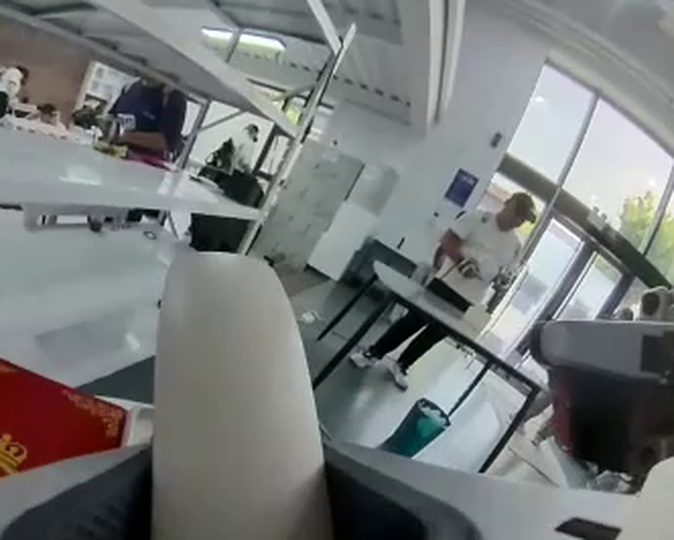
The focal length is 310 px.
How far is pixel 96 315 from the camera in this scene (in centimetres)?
72.8

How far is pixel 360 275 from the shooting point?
447.5cm

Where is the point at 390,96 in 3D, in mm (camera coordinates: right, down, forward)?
(868, -2470, 4295)

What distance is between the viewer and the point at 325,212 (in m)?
4.255

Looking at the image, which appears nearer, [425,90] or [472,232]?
[472,232]

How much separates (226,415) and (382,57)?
4067 millimetres

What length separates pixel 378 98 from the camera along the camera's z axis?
4.343 meters

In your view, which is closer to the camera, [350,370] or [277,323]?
[277,323]

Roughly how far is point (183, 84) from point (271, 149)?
4.008 m

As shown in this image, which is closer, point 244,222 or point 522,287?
point 244,222

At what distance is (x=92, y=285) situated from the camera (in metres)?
0.785

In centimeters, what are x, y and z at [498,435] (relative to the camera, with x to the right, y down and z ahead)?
(158.6, 147.4, 266.1)

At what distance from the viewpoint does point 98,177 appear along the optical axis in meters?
0.626

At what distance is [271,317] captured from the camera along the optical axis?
0.107m

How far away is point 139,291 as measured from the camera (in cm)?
91.9

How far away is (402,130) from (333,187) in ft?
4.291

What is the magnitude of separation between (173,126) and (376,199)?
3294 millimetres

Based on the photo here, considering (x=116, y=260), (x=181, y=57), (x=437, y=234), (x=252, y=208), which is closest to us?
(x=181, y=57)

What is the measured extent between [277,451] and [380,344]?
2.349 meters

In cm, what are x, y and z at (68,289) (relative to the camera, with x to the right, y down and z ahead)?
(-80.5, 4.7, 69.3)

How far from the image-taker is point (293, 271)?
3910 millimetres

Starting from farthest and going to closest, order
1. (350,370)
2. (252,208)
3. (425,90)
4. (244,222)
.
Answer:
(425,90)
(350,370)
(244,222)
(252,208)

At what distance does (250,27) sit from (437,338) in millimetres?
2342
